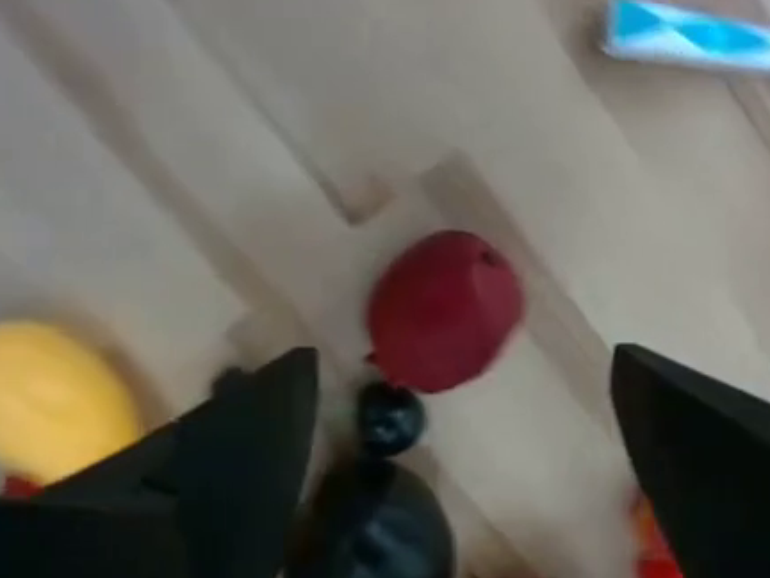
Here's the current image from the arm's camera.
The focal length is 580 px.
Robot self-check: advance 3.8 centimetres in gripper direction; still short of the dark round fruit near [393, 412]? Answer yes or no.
Yes.
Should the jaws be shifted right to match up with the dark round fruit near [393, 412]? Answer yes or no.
No.
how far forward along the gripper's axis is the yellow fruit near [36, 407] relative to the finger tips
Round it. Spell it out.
Five centimetres.
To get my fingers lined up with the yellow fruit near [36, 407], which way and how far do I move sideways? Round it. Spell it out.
Left: twelve centimetres.
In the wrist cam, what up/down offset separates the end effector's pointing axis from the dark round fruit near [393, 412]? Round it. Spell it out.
Down: five centimetres.
